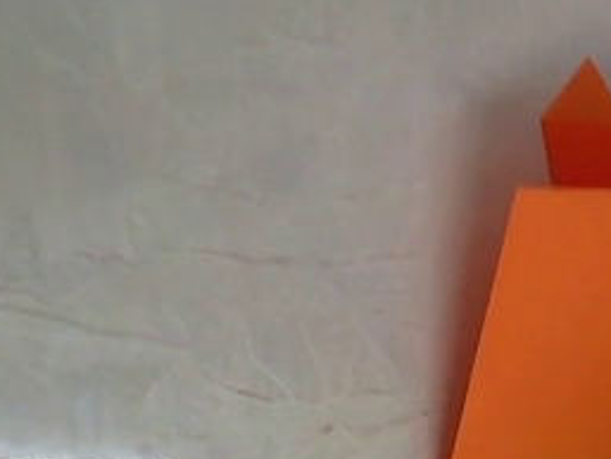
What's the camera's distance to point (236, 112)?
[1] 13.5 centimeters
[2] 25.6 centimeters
1
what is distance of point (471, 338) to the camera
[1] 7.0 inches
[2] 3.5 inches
1
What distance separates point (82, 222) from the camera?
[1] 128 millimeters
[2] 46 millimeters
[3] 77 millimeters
1
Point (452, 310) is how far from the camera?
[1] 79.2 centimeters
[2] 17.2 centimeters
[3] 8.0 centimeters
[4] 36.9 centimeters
2
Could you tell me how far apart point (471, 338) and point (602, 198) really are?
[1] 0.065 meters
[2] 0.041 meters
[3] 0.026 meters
2
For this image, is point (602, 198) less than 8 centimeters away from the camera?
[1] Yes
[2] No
2
